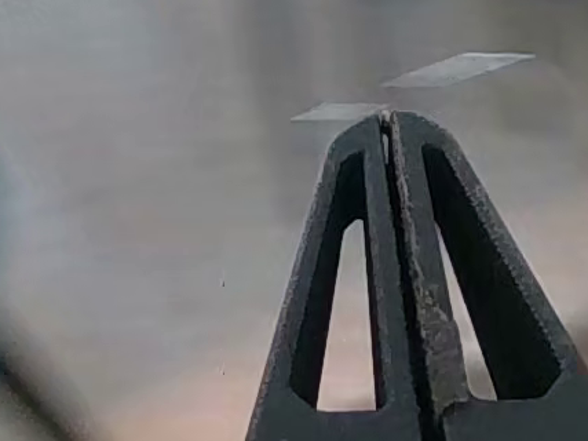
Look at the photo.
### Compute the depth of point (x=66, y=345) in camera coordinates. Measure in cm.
about 129.9cm

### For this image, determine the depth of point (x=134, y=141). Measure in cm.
about 169.2cm

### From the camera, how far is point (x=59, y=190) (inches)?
about 61.5in

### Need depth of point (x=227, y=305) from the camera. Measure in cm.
about 128.5cm

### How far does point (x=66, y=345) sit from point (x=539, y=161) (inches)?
about 29.6in

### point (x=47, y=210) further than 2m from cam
nope

